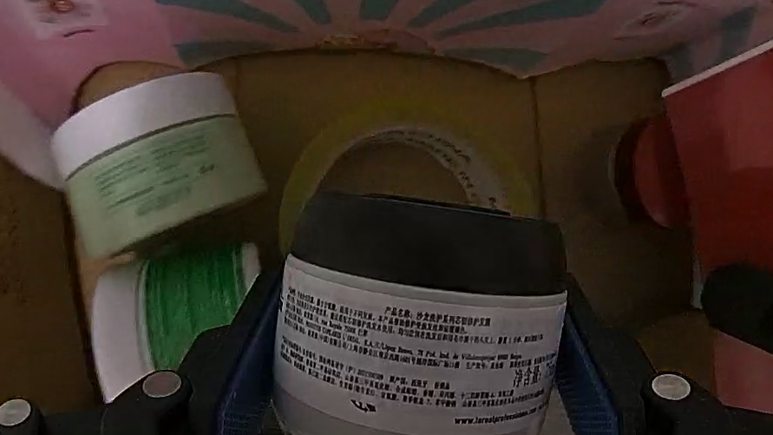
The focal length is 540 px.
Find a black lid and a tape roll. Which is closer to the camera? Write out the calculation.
Black lid: at (406, 240), depth ~ 8.1 cm
Tape roll: at (493, 182), depth ~ 20.4 cm
Comparison: 8.1 < 20.4
Closer to the camera: black lid
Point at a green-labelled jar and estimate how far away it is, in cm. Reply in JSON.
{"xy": [160, 154], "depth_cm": 14.3}
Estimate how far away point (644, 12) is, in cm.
18.8
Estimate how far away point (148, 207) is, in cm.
14.0
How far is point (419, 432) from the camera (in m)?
0.075
